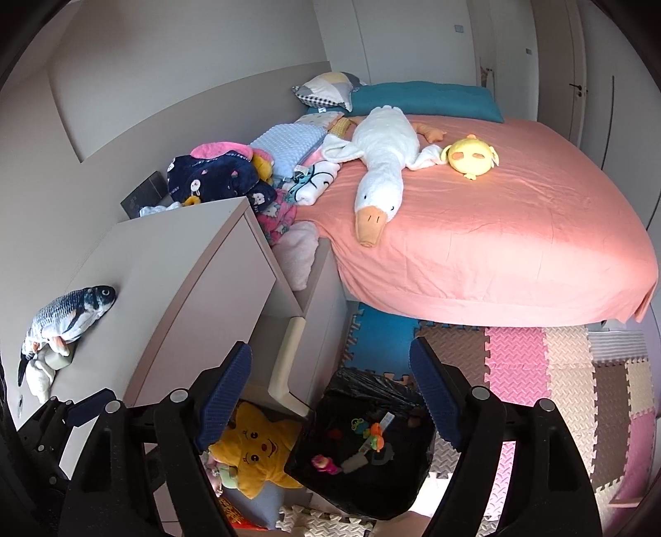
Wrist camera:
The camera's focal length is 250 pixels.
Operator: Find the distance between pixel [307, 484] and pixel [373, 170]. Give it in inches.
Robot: About 35.4 inches.
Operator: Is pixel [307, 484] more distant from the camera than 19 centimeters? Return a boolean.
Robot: true
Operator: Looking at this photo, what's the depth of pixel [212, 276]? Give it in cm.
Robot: I'd say 30.5 centimeters.
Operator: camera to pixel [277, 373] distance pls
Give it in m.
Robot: That's 0.496 meters.
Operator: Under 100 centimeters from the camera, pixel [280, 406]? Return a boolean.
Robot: true
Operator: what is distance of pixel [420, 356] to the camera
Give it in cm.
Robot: I'd estimate 9.8 centimeters.
